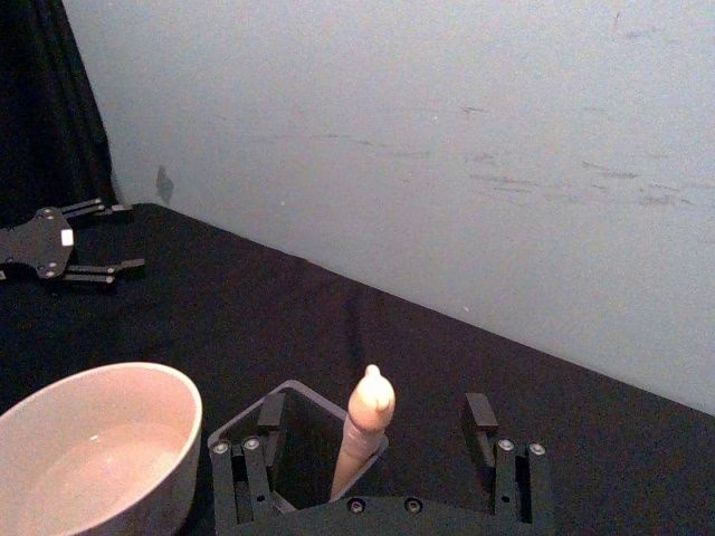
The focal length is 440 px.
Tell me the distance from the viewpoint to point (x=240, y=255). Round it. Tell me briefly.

64cm.

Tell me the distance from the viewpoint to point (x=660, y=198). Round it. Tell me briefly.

33cm.

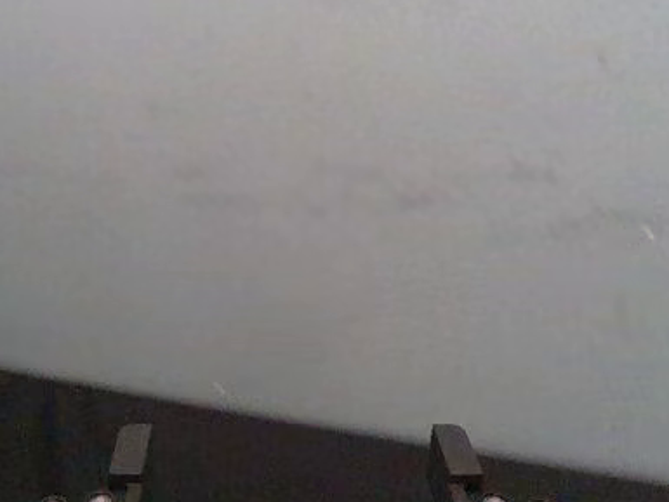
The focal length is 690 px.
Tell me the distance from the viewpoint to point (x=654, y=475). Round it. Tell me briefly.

43cm.

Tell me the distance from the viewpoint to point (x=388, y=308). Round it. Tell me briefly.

43cm.

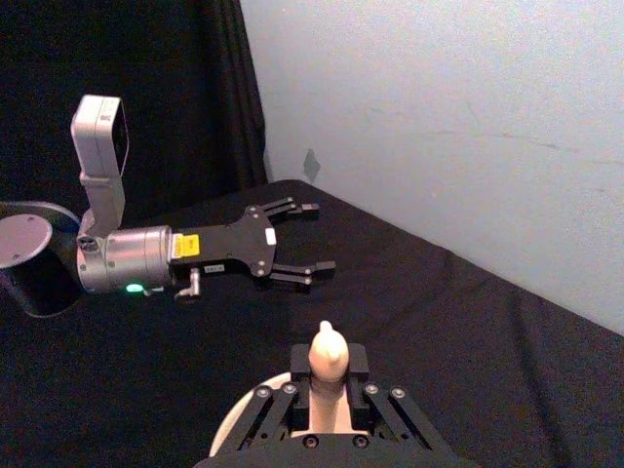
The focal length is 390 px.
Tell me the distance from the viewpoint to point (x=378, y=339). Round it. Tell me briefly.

41cm.

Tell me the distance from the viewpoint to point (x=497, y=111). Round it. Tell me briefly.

43cm.

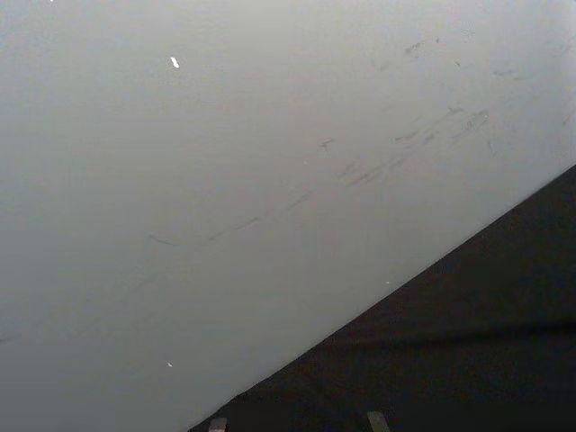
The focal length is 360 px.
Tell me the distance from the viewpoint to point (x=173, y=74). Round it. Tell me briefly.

34cm.

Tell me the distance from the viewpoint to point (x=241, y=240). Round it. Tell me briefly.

37cm.

